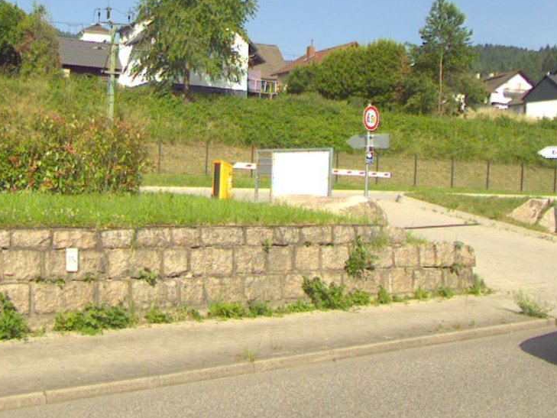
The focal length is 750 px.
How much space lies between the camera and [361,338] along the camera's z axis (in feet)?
25.3

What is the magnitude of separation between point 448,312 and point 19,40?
49494mm

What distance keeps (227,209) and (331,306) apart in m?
1.68

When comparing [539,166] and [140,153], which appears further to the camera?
[539,166]

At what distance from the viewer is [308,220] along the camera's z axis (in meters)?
9.54

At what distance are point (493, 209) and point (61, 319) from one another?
14.5m

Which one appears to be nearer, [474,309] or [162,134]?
[474,309]

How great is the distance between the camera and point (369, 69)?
249ft

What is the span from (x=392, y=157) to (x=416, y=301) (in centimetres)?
4835

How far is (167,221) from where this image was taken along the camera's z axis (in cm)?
811

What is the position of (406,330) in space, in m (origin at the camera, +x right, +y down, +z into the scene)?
(1.27, 1.19, 8.21)

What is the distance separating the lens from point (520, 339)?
8.58 m

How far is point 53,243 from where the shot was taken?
717 centimetres

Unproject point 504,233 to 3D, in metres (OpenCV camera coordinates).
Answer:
(4.76, 0.50, 17.73)

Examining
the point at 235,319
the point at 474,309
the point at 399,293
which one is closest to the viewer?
the point at 235,319

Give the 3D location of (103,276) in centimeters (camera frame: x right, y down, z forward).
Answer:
(-176, 66, 750)

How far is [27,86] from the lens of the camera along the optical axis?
47.9 meters

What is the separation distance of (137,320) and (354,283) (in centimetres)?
342

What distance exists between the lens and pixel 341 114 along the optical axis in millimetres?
59263

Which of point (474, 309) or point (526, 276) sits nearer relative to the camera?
point (474, 309)

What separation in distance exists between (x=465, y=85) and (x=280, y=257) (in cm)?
6421

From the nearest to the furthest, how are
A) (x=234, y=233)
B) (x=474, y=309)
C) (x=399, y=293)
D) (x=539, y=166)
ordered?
(x=234, y=233) → (x=474, y=309) → (x=399, y=293) → (x=539, y=166)

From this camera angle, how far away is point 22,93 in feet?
154
